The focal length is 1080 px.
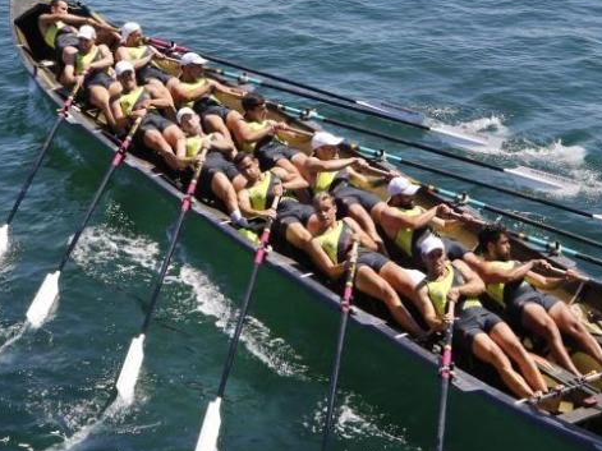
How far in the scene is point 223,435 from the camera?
1732 cm

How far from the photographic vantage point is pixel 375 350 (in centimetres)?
1745

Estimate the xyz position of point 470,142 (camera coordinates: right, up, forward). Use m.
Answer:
(3.77, 1.85, 23.82)

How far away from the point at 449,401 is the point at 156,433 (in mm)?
4627

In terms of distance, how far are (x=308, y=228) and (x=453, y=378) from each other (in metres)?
4.53

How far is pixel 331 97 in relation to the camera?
25165 millimetres

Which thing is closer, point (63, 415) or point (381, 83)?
point (63, 415)

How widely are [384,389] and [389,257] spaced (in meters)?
2.65

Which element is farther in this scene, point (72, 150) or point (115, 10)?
point (115, 10)

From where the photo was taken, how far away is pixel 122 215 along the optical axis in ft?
76.9

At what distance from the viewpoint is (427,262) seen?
1723 centimetres

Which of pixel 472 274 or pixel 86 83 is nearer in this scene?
pixel 472 274

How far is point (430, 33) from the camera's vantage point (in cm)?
3239

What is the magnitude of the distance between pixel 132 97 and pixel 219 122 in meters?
2.24

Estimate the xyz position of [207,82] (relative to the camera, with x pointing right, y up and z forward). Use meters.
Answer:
(-2.10, 3.25, 24.80)

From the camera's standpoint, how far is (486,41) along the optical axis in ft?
104

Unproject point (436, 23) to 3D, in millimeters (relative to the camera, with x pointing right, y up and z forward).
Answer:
(4169, 6216, 33057)

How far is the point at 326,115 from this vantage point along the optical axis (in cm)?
2794

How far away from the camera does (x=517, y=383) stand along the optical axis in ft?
52.0

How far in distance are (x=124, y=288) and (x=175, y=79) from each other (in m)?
6.05

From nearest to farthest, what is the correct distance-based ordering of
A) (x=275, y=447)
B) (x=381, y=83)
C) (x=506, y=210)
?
1. (x=275, y=447)
2. (x=506, y=210)
3. (x=381, y=83)

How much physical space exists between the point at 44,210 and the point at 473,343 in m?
11.2

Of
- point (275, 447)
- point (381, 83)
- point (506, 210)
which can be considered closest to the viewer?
point (275, 447)
